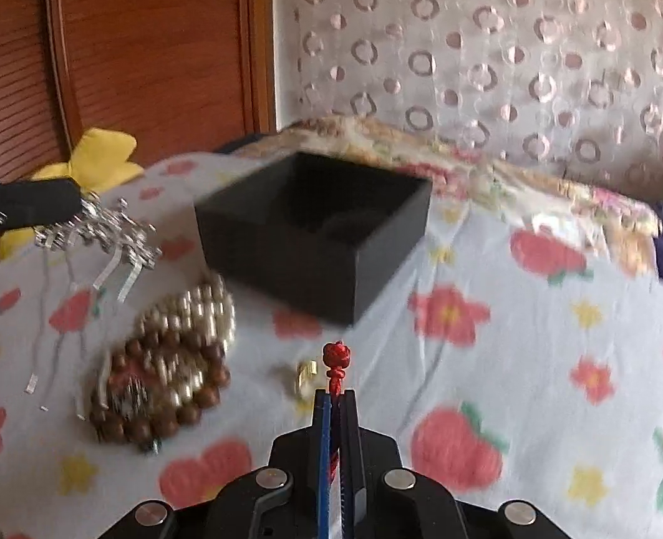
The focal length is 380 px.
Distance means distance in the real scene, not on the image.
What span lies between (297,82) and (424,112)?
31.42 inches

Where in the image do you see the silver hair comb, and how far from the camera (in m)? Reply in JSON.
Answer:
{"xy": [112, 237], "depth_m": 0.135}

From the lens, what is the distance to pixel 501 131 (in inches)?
71.62

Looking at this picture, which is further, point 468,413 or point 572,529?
point 468,413

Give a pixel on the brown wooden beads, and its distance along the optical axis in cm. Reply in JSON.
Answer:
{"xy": [156, 399], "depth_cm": 18.0}

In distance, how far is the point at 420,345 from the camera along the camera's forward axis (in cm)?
22.5

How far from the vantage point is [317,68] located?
6.799ft

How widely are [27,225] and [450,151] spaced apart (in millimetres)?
1385

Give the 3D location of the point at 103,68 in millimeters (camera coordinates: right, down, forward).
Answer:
(-569, -523, 752)

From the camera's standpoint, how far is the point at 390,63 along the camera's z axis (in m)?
1.881

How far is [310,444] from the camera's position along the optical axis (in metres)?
0.087

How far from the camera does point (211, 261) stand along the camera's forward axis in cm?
27.6

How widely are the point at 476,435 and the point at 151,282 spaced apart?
24.8 cm

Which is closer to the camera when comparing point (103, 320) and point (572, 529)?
point (572, 529)

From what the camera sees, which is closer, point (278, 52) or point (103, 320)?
point (103, 320)

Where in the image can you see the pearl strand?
(199, 312)

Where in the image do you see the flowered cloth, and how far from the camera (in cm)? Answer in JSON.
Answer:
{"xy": [524, 337], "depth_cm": 22.9}

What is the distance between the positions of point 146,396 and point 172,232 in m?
0.189

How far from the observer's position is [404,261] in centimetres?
29.3

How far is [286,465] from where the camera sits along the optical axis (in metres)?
0.083

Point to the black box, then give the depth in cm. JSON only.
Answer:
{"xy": [318, 224], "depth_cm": 32.7}

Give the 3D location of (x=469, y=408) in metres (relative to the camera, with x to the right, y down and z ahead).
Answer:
(0.075, 0.073, 0.187)
